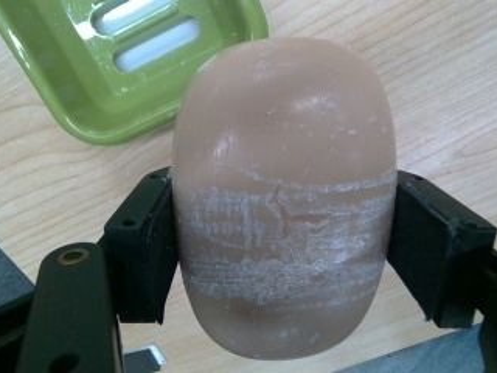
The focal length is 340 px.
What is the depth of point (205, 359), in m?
0.242
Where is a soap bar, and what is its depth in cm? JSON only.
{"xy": [284, 162], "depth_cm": 6.3}
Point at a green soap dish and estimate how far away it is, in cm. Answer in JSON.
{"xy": [111, 55], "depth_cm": 15.3}
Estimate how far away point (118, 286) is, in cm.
6.8
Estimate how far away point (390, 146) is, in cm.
7.1
